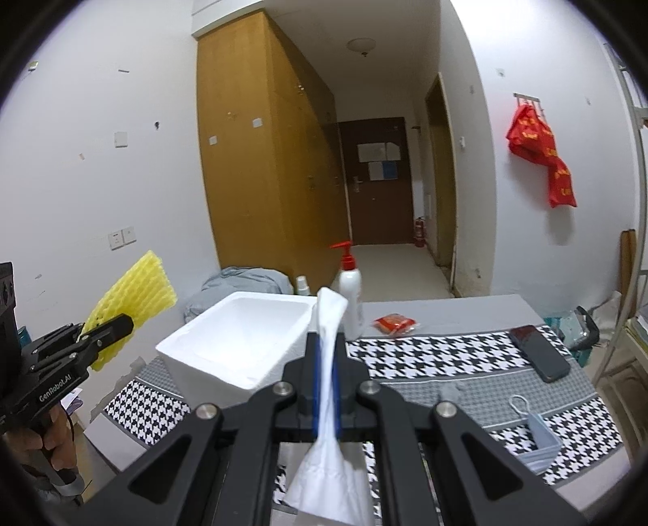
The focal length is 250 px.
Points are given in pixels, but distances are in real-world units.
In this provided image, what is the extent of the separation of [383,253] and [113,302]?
357.2cm

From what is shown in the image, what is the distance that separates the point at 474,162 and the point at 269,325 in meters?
1.65

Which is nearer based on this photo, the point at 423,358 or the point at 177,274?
the point at 423,358

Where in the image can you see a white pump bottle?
[350, 295]

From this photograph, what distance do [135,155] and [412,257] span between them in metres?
3.21

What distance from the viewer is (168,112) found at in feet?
3.59

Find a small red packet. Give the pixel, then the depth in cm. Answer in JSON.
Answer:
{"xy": [395, 323], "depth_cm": 49.6}

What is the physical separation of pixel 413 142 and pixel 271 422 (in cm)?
405.7

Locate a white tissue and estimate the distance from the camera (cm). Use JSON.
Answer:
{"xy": [330, 404], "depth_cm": 7.8}

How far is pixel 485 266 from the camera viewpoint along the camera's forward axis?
133.3 centimetres

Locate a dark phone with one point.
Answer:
[541, 352]

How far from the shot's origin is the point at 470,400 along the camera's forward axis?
29.6cm

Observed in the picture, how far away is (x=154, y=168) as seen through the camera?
1.10 meters

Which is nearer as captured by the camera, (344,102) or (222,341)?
(222,341)

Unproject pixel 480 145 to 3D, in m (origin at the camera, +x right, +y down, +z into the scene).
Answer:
(0.950, -0.792, 1.142)

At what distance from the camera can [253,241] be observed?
1.63 meters

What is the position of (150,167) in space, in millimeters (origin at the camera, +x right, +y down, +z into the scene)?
(-996, -618, 1064)

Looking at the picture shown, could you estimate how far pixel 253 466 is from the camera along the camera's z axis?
0.04 metres

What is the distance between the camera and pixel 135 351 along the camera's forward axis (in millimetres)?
978

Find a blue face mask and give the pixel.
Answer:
[545, 440]

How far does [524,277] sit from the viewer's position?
115.9 cm

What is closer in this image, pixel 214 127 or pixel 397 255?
pixel 214 127
